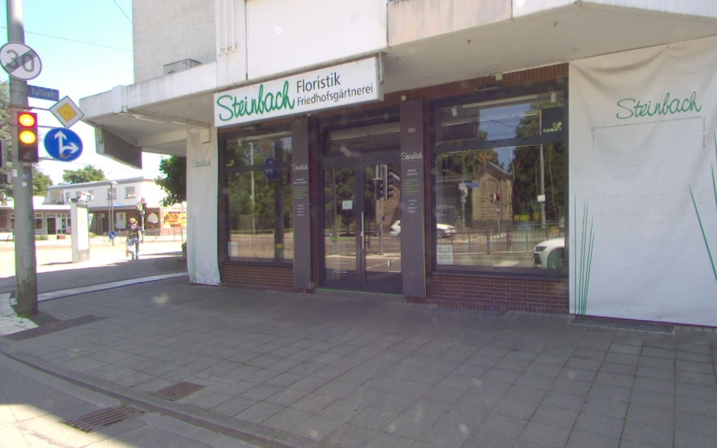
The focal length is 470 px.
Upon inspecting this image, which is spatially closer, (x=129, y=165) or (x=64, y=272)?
(x=129, y=165)

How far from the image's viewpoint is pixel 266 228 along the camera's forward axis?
1016 centimetres

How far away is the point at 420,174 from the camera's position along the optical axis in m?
7.22

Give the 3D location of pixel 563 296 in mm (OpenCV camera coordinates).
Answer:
(2775, 943, 6160)

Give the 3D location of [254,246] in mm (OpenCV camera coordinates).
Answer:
(-2171, 461, 10055)

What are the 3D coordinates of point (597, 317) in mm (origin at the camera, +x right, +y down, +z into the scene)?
(3091, 1165, 5853)

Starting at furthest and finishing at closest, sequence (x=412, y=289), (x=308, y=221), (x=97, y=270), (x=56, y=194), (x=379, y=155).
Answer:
1. (x=56, y=194)
2. (x=97, y=270)
3. (x=308, y=221)
4. (x=379, y=155)
5. (x=412, y=289)

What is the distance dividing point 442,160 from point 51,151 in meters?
6.79

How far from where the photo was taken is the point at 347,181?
45.0 feet

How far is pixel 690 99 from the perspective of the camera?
17.2 ft

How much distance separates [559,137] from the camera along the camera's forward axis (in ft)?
20.4

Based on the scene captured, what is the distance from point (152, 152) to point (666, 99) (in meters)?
12.8

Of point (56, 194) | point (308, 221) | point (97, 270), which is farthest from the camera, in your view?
point (56, 194)

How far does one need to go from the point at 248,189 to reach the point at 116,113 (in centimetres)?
289

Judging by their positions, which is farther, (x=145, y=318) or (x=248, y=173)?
(x=248, y=173)

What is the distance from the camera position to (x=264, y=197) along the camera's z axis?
36.5 ft

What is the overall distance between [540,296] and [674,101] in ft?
9.39

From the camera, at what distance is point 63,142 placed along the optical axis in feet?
28.8

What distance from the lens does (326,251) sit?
880cm

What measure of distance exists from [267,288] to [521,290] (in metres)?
4.96

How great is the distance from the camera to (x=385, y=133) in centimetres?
936

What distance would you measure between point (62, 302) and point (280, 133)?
5199 mm

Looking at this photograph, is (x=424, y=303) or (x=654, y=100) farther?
(x=424, y=303)
